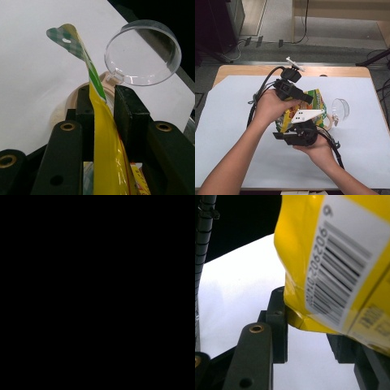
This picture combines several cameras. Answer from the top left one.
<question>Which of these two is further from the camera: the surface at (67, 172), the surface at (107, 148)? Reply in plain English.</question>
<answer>The surface at (107, 148) is the more distant one.</answer>
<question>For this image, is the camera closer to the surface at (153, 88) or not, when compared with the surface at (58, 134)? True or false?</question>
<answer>False.</answer>
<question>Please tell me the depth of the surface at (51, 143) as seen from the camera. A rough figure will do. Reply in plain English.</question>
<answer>65 mm.</answer>
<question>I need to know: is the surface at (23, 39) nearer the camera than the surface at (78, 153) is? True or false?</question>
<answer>False.</answer>
